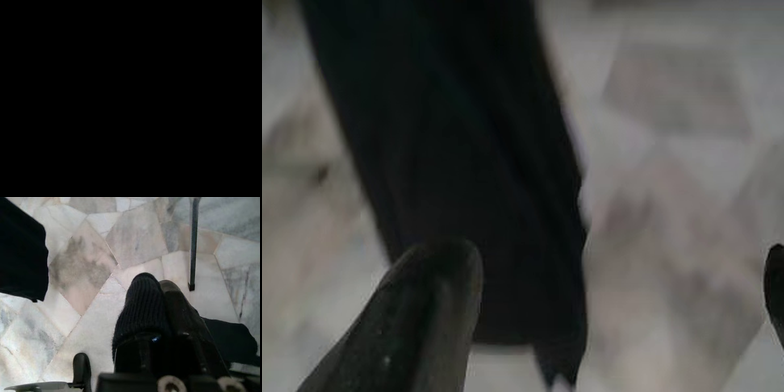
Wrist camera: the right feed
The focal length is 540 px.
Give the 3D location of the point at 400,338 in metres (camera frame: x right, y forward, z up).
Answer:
(-0.014, 0.065, -0.017)

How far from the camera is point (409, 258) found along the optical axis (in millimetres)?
83

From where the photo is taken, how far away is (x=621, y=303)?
0.817 meters

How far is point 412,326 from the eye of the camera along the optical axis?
6.7 cm

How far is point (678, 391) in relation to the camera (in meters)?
0.724

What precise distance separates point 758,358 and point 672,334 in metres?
0.125

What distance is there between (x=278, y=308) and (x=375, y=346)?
0.906 meters

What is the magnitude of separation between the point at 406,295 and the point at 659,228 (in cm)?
84.3

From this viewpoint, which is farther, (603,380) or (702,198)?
(702,198)

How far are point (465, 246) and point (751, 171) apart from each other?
919 mm

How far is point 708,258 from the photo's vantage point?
0.835 m

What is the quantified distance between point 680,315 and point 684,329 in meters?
0.023

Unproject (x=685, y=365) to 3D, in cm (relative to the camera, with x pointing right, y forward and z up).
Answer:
(23.5, 74.6, -24.4)

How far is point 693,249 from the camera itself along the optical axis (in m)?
0.847

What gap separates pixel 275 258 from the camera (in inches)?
36.68

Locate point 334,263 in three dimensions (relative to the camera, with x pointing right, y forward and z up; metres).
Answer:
(-0.307, 0.910, -0.112)

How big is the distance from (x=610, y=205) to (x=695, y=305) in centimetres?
22.3

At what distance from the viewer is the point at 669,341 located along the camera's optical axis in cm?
77.1

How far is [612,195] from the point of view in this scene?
0.927 meters
